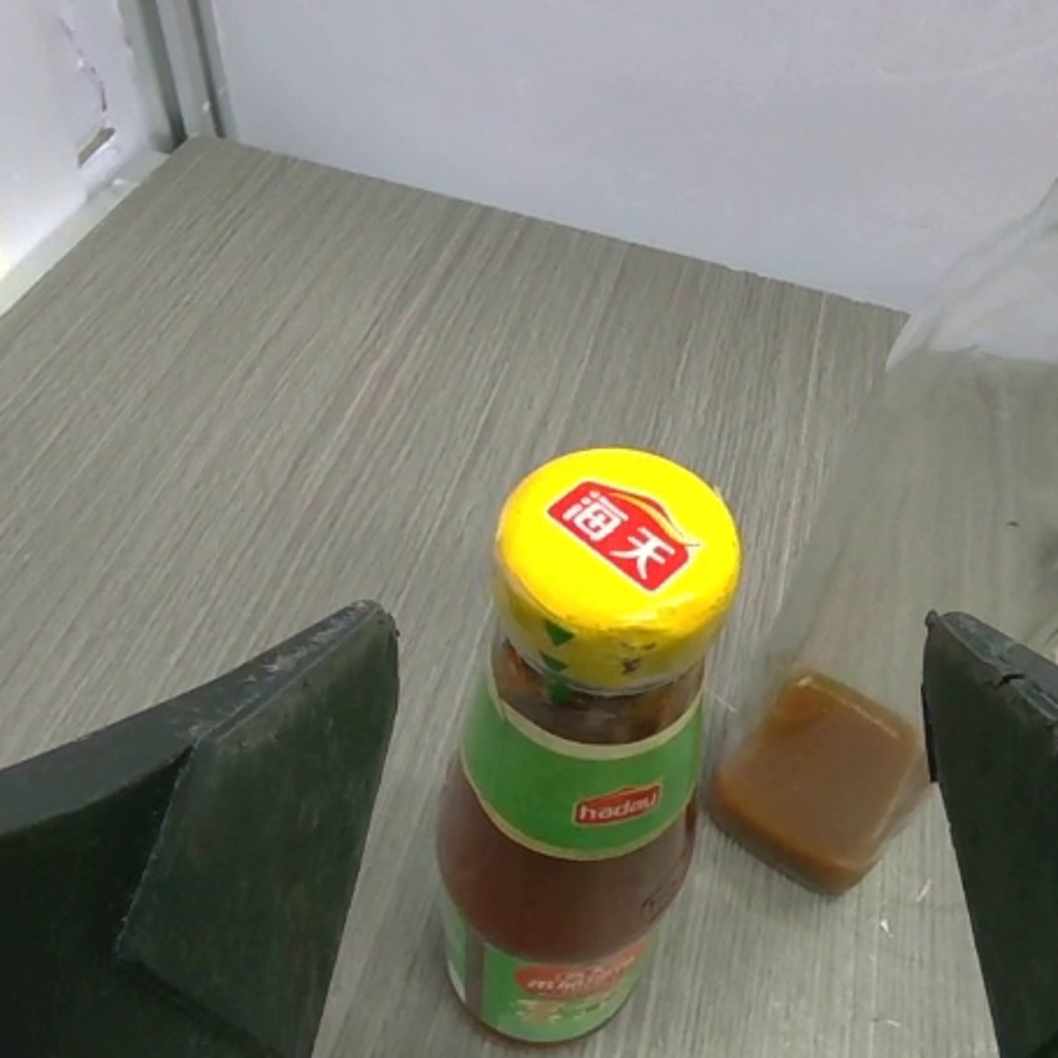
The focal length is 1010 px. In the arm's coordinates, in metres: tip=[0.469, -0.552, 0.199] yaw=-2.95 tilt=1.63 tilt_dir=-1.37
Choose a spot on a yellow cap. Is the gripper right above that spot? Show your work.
Yellow cap: pixel (615, 529)
Going straight down, the gripper lands at: (656, 626)
Gap right in the picture ≈ -0.008 m
Gap up in the picture ≈ -0.001 m
Picture right, in the arm's axes = (cos(yaw), sin(yaw)) = (cos(-2.95), sin(-2.95)) = (-0.982, -0.190)
Picture up, in the arm's axes = (-sin(yaw), cos(yaw)) = (0.190, -0.982)
Move = gap right × picture right + gap up × picture up = -0.008 × (-0.982, -0.190) + (-0.001) × (0.190, -0.982) = (0.008, 0.003) m
Target = tip + move = (0.469, -0.552) + (0.008, 0.003) = (0.477, -0.549) m
Distance to move = √(0.008² + 0.003²) = 0.009 m
Lined up (within 0.02 m)? 0.009 < 0.02, so yes
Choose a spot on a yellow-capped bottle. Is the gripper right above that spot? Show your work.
Yellow-capped bottle: pixel (575, 768)
Going straight down, the gripper lands at: (656, 626)
Gap right in the picture ≈ -0.011 m
Gap up in the picture ≈ -0.015 m
Picture right, in the arm's axes = (cos(yaw), sin(yaw)) = (cos(-2.95), sin(-2.95)) = (-0.982, -0.190)
Picture up, in the arm's axes = (-sin(yaw), cos(yaw)) = (0.190, -0.982)
Move = gap right × picture right + gap up × picture up = -0.011 × (-0.982, -0.190) + (-0.015) × (0.190, -0.982) = (0.008, 0.017) m
Target = tip + move = (0.469, -0.552) + (0.008, 0.017) = (0.477, -0.535) m
Distance to move = √(0.008² + 0.017²) = 0.019 m
Lined up (within 0.02 m)? 0.019 < 0.02, so yes
